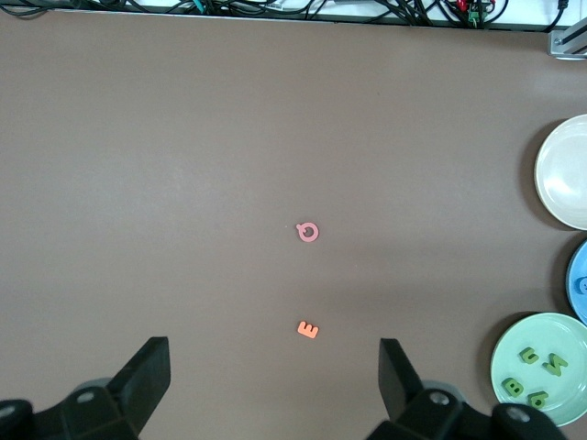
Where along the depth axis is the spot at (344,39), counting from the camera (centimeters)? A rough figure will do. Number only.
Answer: 61
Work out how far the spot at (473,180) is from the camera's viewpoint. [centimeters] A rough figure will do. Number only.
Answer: 62
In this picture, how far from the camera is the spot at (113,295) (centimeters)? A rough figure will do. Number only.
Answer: 60
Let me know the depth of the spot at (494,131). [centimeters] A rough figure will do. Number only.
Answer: 62
